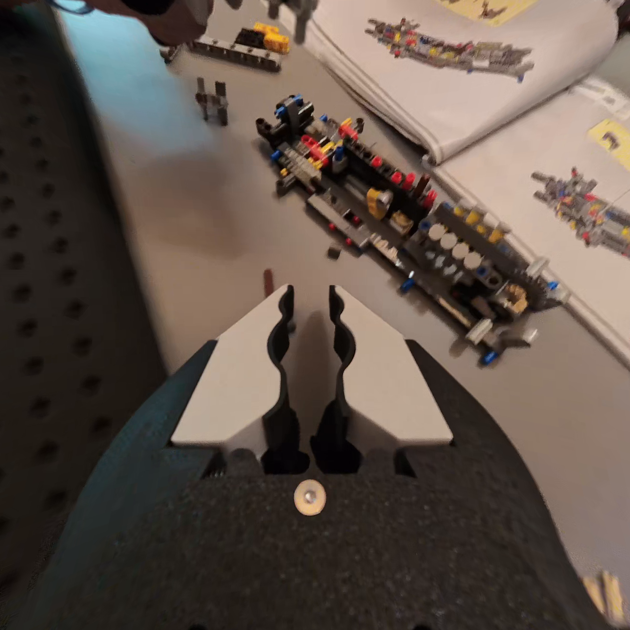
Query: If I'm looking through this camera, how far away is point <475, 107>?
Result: 0.202 m
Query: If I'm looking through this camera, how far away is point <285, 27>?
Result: 0.251 m
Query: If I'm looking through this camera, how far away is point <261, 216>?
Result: 0.189 m
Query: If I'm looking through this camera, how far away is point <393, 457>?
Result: 0.063 m
